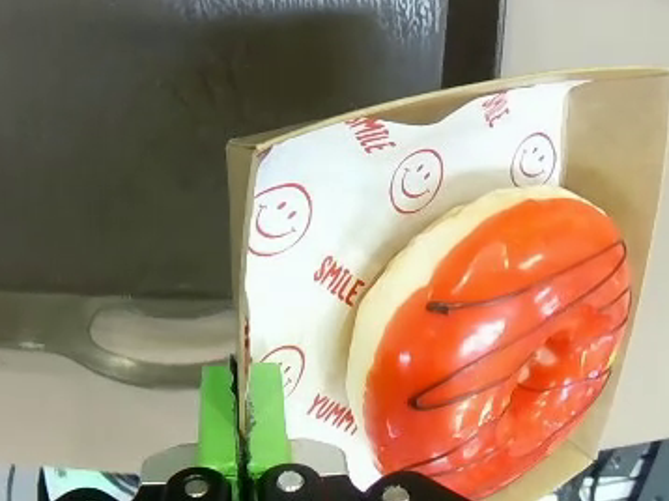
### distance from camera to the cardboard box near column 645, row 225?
19.3 centimeters

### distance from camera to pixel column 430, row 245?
16.2 centimeters

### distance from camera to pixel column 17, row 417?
35.6 centimeters

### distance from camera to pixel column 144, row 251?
32.3 centimeters

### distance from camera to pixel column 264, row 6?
28.5 centimeters

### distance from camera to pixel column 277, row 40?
29.1 centimeters

